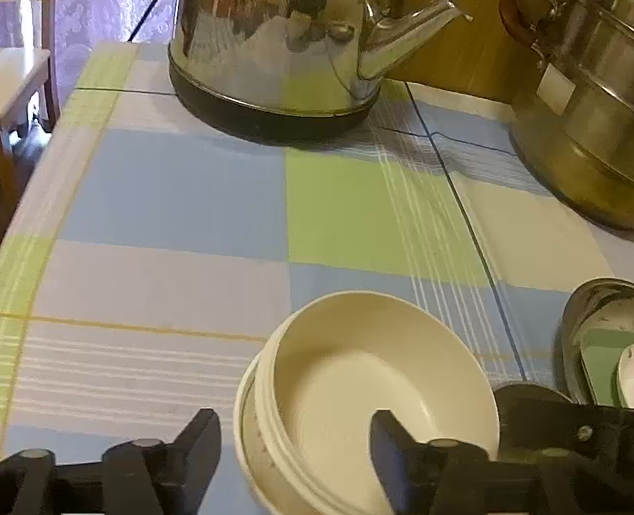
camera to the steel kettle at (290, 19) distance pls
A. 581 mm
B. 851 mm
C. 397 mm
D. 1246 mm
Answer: C.
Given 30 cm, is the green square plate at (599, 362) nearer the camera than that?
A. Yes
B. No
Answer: B.
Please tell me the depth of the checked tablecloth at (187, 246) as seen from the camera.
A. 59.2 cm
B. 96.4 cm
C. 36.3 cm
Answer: C.
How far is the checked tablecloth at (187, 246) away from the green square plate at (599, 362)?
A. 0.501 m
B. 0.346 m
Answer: B.
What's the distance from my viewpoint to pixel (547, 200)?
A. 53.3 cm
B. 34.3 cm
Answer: A.
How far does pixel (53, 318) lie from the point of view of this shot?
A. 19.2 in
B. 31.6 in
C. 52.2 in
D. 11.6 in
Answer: D.
